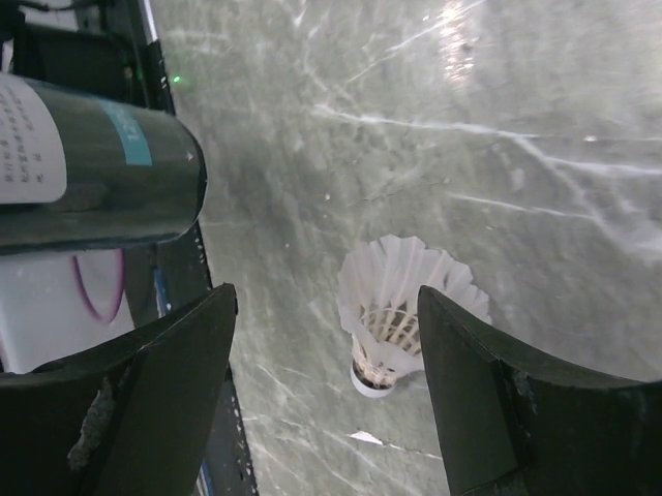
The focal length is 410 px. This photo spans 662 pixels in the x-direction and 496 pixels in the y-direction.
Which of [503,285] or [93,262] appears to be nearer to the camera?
[503,285]

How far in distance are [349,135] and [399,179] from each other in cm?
3.6

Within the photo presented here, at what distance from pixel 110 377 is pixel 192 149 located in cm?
14.0

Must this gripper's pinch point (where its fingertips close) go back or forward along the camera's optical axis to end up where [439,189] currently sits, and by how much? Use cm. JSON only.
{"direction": "forward", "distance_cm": 4.1}

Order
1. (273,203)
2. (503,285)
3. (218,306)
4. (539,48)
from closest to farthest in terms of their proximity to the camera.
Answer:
1. (218,306)
2. (539,48)
3. (503,285)
4. (273,203)

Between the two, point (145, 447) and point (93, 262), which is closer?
point (145, 447)

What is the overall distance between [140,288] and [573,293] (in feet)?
1.07

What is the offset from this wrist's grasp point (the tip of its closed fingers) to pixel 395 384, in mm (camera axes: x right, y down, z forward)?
(34, 52, 57)

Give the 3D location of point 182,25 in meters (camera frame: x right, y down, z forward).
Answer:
(-0.102, -0.144, 0.263)

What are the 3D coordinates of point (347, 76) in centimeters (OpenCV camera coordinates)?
(0.4, -8.5, 20.5)

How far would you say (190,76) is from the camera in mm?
268

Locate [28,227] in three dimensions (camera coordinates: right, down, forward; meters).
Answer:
(-0.104, -0.006, 0.135)

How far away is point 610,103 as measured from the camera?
0.15 metres

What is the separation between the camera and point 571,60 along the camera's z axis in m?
0.15

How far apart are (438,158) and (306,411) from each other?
18.7 centimetres

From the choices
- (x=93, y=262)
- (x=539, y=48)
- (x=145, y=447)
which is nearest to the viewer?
(x=145, y=447)

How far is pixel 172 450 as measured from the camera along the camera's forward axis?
9.4 cm

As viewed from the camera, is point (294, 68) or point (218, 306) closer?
point (218, 306)

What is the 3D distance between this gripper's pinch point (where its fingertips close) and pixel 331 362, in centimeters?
11.5

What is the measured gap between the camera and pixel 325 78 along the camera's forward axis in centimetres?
21.2

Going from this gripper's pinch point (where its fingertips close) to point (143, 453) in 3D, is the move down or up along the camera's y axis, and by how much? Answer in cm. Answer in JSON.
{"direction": "down", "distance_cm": 2.3}

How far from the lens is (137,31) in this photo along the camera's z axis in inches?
10.99

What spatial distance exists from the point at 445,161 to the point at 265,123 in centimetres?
11.3

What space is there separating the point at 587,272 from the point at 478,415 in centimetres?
11.0

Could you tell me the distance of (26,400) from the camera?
0.169 ft

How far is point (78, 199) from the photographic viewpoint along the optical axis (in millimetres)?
144

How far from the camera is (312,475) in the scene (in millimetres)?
284
